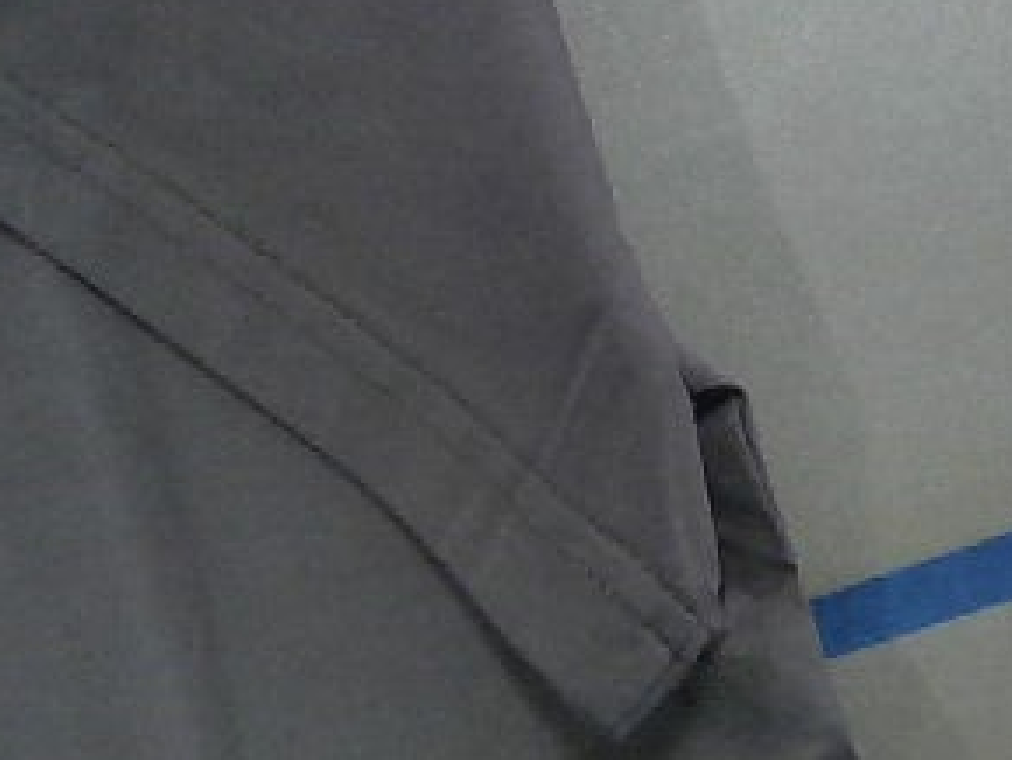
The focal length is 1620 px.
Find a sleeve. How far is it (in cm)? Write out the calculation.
Position in the image: (260, 89)
Endpoints: (17, 234), (565, 49)
Apparent size = √((565 − 17)² + (234 − 49)²) = 578 px
Actual size ≈ 10.5 cm
Distance from the camera = focal length × actual size ÷ apparent size = 1620 × 10.5 ÷ 578 = 29.4 cm
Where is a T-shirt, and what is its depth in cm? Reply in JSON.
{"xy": [145, 632], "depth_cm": 27.9}
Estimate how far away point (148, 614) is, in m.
0.279
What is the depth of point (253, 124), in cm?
28.8
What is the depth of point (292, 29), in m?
0.289
